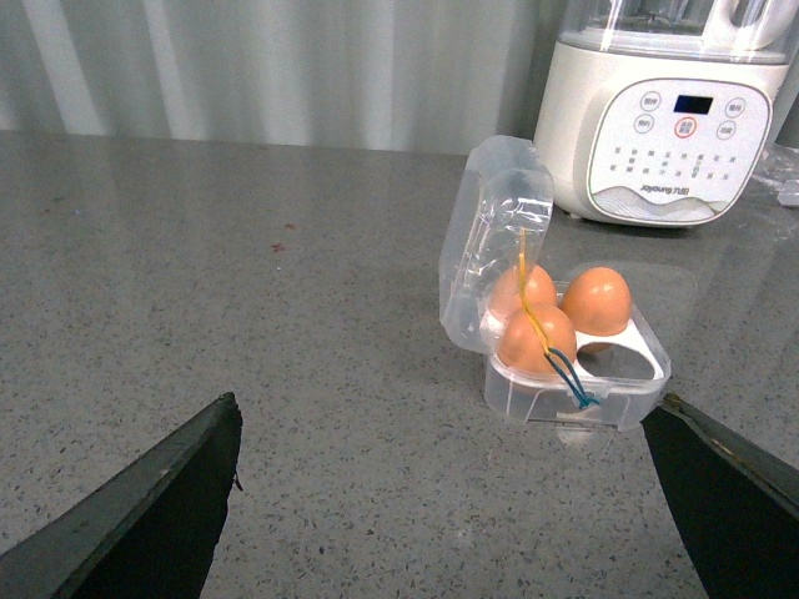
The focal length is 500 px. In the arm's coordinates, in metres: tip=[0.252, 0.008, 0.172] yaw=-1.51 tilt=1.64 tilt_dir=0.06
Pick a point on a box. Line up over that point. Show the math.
Box: pixel (549, 399)
Going straight down, the gripper lands: below the picture
Error right in the picture ≈ 0.073 m
Error up in the picture ≈ 0.132 m
Picture right, in the arm's axes = (cos(yaw), sin(yaw)) = (cos(-1.51), sin(-1.51)) = (0.061, -0.998)
Picture up, in the arm's axes = (-sin(yaw), cos(yaw)) = (0.998, 0.061)
Move = error right · picture right + error up · picture up = 0.073 · (0.061, -0.998) + 0.132 · (0.998, 0.061) = (0.136, -0.065) m
New position = tip + move = (0.252, 0.008) + (0.136, -0.065) = (0.388, -0.057) m
Length of the move = √(0.136² + (-0.065)²) = 0.151 m
Already lined up (within 0.02 m)? 0.151 ≥ 0.02, so no
